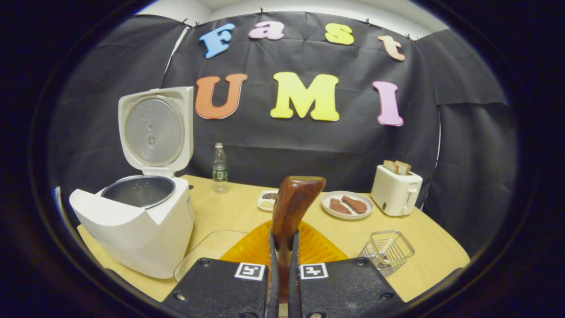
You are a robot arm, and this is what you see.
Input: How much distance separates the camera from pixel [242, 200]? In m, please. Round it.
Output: roughly 0.54 m
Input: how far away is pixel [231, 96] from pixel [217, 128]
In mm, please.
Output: roughly 208 mm
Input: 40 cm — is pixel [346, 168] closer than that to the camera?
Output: no
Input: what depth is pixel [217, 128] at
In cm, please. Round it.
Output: roughly 75 cm
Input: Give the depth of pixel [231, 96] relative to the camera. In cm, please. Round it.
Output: roughly 73 cm
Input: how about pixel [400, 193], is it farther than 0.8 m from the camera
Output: no
